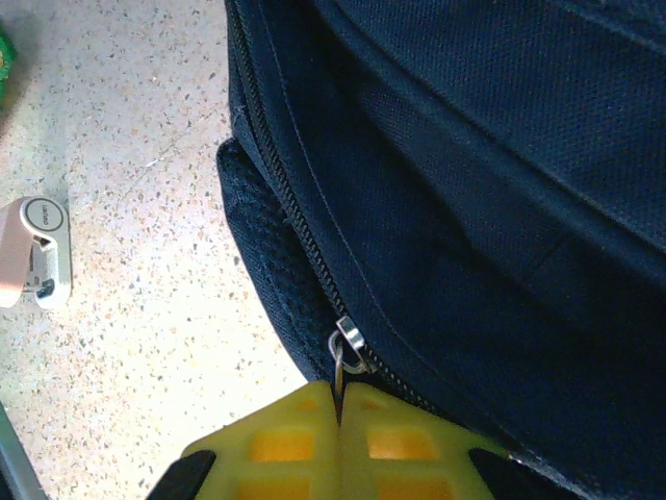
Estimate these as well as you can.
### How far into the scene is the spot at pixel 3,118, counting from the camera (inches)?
Around 12.0 in.

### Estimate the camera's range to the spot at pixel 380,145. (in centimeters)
Roughly 10.2 cm from the viewpoint.

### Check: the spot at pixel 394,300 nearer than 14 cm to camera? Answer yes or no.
yes

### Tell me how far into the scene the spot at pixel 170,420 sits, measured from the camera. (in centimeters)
It's about 19.5 cm away.

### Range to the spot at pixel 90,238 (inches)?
9.5 in or so.

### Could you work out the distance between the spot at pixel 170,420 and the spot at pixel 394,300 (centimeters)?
That's roughly 15.8 cm.

